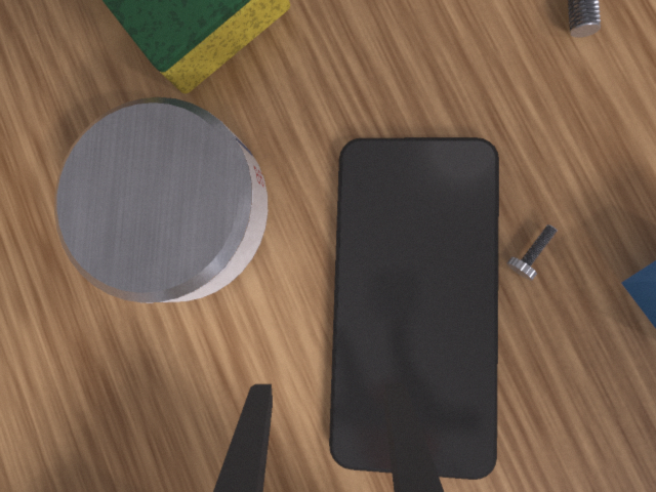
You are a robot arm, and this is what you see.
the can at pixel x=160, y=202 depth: 8 in.
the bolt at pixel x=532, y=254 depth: 8 in.
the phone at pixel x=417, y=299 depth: 8 in.
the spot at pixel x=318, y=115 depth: 9 in.
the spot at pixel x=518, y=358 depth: 8 in.
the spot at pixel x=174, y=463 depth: 9 in.
